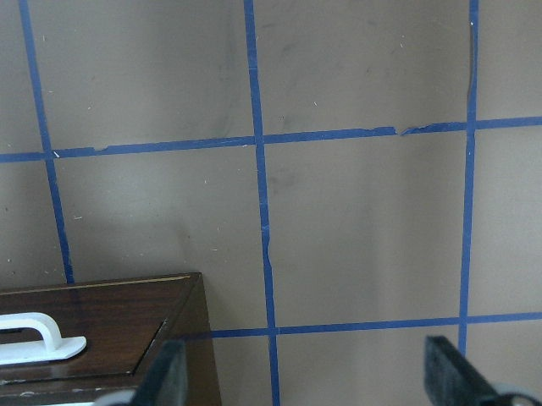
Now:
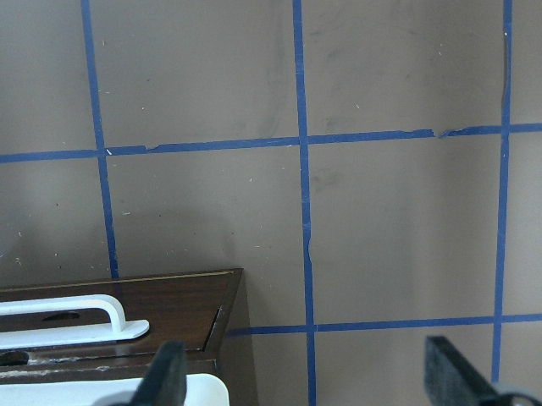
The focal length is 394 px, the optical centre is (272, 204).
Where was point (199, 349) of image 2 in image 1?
[129, 373]
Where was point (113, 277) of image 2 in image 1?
[67, 283]
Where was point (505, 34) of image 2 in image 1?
[471, 23]
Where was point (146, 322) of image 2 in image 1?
[84, 339]
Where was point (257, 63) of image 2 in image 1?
[208, 58]
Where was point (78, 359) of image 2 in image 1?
[6, 382]
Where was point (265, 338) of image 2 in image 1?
[226, 342]
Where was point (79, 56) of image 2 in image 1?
[19, 53]
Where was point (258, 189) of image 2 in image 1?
[214, 191]
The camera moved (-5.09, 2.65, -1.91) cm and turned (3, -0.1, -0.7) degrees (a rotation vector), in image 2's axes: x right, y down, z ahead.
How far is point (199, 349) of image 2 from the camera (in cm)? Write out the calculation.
Match in image 1: (129, 373)
Lens distortion: small
With the camera's turn undone = (129, 373) rotated by (-3, 0.1, 0.7) degrees = (124, 396)
Parallax in x = 124 − 199 = -75 px
Pixels from centre = 124 − 272 = -148 px
Depth = (focal length × move right − pixels from centre × move ahead) ÷ parallax = (394 × (-5.09) − (-148) × (-1.91)) ÷ (-75) = (-2005.46 − 282.68) ÷ (-75) = -2288.14 ÷ (-75) = 30.5 cm
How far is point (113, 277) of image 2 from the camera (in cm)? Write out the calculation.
Match in image 1: (67, 283)
Lens distortion: small
With the camera's turn undone = (67, 283) rotated by (-3, 0.1, 0.7) degrees = (64, 302)
Parallax in x = 64 − 113 = -49 px
Pixels from centre = 64 − 272 = -208 px
Depth = (focal length × move right − pixels from centre × move ahead) ÷ parallax = (394 × (-5.09) − (-208) × (-1.91)) ÷ (-49) = (-2005.46 − 397.28) ÷ (-49) = -2402.74 ÷ (-49) = 49.0 cm
